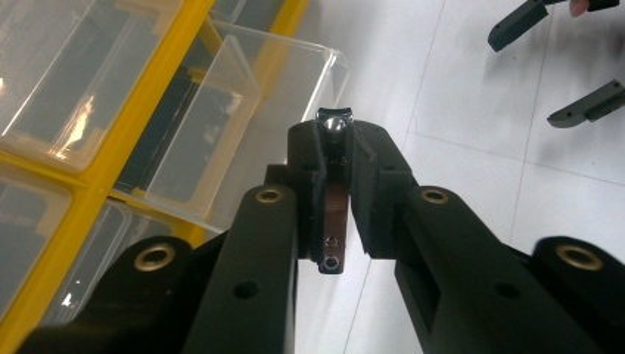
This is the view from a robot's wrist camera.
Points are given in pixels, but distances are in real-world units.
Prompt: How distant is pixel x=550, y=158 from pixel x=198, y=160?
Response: Approx. 0.266 m

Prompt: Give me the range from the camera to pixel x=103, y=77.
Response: Approx. 0.181 m

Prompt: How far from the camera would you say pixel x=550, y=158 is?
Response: Approx. 0.249 m

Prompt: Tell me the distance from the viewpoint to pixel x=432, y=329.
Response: Approx. 0.067 m

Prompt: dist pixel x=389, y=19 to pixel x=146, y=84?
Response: Approx. 0.237 m

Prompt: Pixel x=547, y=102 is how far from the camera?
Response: Approx. 0.263 m

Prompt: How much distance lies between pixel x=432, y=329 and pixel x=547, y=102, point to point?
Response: Approx. 0.276 m

